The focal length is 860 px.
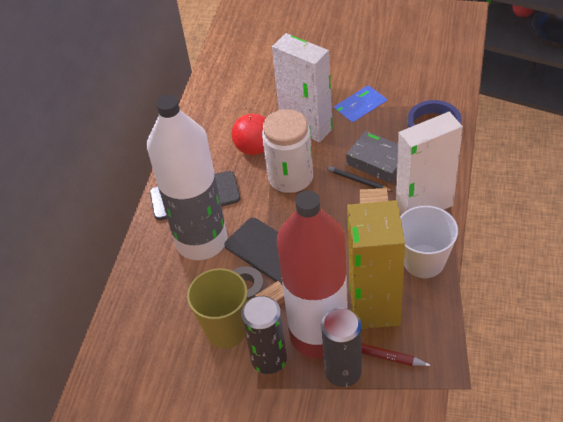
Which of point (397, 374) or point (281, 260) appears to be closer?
point (281, 260)

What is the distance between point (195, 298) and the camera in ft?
4.104

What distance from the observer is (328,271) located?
3.602ft

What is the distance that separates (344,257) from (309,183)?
0.364m

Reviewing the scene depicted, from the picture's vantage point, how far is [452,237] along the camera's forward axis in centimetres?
130.2

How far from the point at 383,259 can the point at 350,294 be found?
186mm

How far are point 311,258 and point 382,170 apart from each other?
1.364 ft

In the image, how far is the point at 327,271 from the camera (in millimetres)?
1097

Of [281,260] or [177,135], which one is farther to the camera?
[177,135]

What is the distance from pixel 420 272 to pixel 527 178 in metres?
1.136

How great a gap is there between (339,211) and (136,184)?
1.829 feet

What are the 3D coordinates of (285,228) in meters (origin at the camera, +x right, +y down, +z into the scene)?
(0.005, 0.022, 1.092)

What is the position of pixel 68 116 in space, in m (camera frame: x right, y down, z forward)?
(-0.363, -0.161, 1.458)

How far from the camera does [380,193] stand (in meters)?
1.392

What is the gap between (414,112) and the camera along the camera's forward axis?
1531 millimetres

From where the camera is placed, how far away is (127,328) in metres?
1.320

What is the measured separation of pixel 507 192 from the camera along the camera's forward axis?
7.618 feet

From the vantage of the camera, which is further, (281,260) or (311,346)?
(311,346)

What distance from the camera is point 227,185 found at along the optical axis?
147.8cm

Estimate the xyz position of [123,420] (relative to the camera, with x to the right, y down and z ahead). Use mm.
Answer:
(-225, 299, 1222)

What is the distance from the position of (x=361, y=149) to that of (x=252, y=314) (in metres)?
0.439
